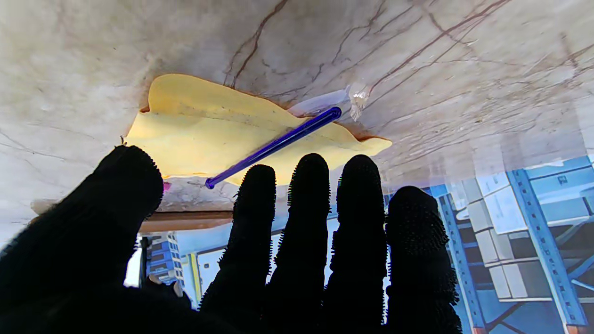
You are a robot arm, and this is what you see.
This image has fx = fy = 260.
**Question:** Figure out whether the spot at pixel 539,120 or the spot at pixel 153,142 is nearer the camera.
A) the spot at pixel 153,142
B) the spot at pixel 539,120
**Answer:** A

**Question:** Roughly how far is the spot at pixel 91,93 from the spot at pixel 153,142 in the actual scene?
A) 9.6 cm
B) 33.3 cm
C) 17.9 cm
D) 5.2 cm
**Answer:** D

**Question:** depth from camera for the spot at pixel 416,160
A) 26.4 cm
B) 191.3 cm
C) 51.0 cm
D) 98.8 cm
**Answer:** A

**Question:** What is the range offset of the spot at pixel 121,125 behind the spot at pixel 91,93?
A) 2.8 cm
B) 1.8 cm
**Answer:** A

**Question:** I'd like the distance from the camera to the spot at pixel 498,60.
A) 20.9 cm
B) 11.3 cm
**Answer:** B

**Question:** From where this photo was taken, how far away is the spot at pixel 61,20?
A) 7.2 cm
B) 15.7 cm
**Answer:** A

